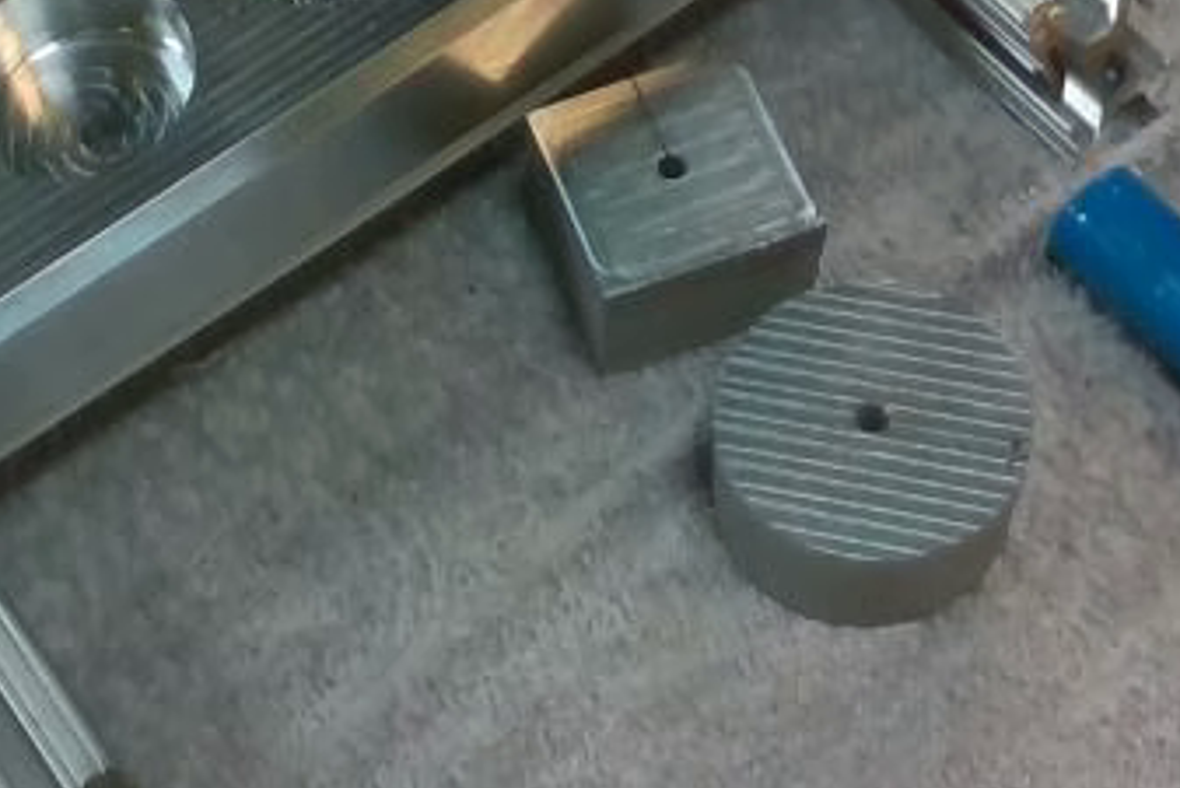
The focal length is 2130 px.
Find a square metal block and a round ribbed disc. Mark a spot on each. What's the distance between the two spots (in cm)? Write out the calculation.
Square metal block: at (677, 211), depth ≈ 35.5 cm
Round ribbed disc: at (873, 408), depth ≈ 33.6 cm
Difference across the image ≈ 4.3 cm
Depth difference = 35.5 - 33.6 = 1.9 cm
Straight-line distance = √(difference across the image² + depth difference²) = √(4.3² + 1.9²) = 4.7 cm
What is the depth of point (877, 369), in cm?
33.9
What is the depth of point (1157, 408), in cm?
36.0
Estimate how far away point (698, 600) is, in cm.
35.6
